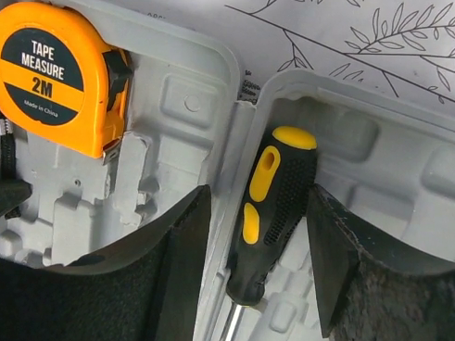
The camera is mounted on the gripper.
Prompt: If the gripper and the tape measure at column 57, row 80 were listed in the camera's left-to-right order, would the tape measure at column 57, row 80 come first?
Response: yes

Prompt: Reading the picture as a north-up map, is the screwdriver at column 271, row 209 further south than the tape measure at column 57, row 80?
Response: yes

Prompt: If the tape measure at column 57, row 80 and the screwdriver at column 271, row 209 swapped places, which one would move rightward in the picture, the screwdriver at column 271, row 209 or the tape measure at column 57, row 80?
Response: the tape measure

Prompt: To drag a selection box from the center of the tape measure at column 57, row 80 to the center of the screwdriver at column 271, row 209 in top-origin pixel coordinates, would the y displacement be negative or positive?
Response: positive

